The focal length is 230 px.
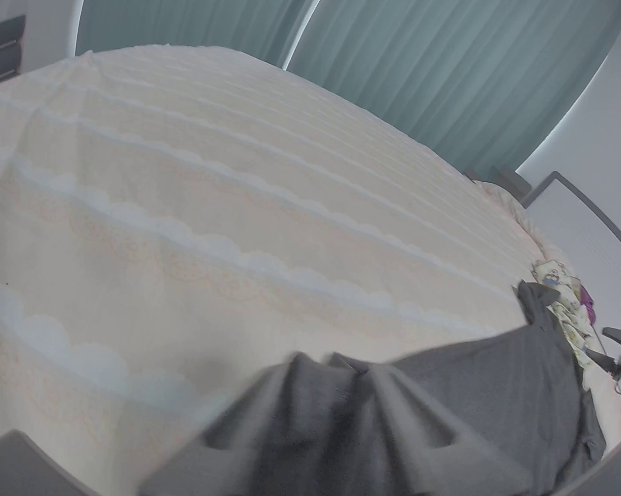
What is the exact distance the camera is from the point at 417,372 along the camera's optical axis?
99 mm

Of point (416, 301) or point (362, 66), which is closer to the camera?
point (416, 301)

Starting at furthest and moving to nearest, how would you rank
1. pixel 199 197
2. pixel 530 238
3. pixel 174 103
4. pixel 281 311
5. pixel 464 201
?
pixel 530 238, pixel 464 201, pixel 174 103, pixel 199 197, pixel 281 311

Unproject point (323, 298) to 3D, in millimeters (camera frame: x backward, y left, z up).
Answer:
(-134, -8, -30)

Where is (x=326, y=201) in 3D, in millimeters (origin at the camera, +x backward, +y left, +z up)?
(-209, -15, 43)

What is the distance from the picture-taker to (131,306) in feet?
0.278

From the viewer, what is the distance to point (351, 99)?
3.796 feet

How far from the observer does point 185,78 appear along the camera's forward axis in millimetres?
304

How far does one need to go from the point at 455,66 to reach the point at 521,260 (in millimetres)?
1206

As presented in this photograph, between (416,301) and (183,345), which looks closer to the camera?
(183,345)

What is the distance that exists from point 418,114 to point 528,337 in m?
1.423

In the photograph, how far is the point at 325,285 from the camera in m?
0.142

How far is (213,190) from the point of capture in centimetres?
15.5

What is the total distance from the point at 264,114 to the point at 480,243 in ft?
1.437

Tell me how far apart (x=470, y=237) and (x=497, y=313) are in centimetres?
18.0

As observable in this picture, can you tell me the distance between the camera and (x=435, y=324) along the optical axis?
159mm

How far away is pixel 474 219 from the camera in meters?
0.466

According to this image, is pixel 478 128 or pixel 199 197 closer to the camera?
pixel 199 197

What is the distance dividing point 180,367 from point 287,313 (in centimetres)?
5.8

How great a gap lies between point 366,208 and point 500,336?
7.47 inches

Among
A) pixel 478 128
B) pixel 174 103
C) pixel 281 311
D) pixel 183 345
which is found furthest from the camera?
pixel 478 128

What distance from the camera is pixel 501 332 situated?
19.3 cm

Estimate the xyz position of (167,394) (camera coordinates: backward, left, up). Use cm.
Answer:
(-7.0, 5.7, -5.6)
